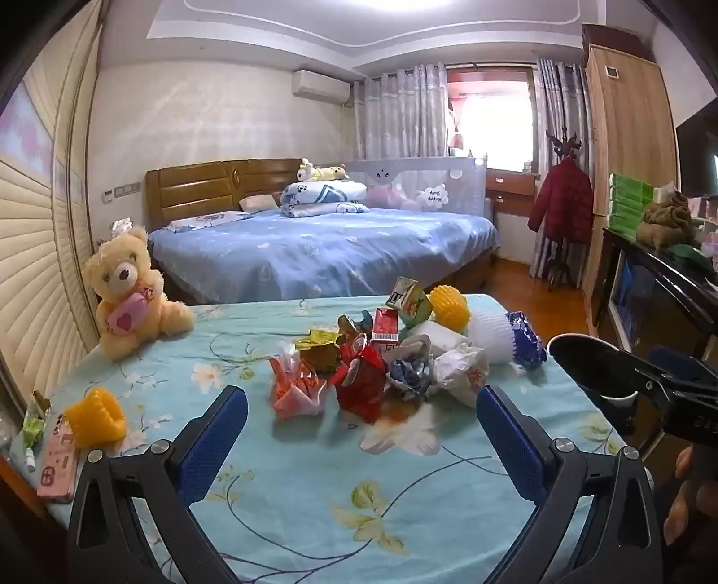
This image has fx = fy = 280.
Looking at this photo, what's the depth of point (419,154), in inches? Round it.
about 102 in
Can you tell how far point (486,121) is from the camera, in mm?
about 2392 mm
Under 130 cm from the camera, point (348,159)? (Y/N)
N
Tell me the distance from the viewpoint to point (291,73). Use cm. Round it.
about 218 cm
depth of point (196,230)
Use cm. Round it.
about 159 cm
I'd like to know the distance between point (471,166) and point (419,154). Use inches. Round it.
about 40 in
